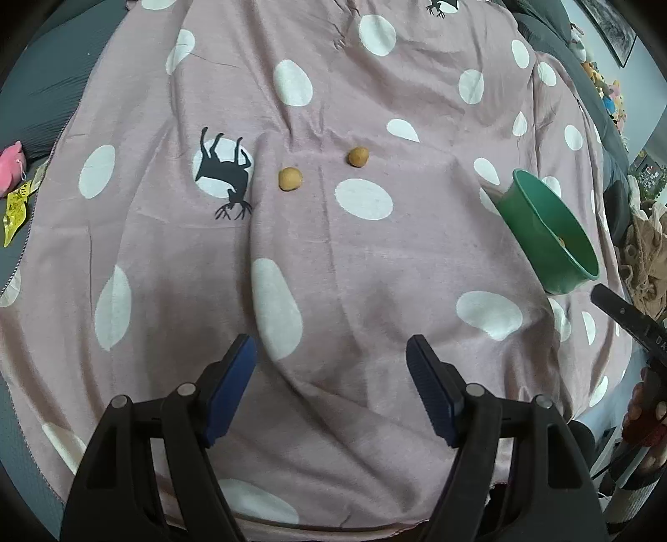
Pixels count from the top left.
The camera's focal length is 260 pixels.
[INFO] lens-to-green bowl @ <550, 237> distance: 207 mm
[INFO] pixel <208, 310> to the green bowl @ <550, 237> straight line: 341 mm
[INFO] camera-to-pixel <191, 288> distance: 174 mm
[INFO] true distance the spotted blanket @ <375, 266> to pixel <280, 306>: 101 mm
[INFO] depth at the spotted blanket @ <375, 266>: 225 mm
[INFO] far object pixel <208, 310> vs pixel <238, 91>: pixel <238, 91>
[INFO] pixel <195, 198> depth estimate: 215 mm
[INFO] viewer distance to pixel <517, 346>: 194 mm
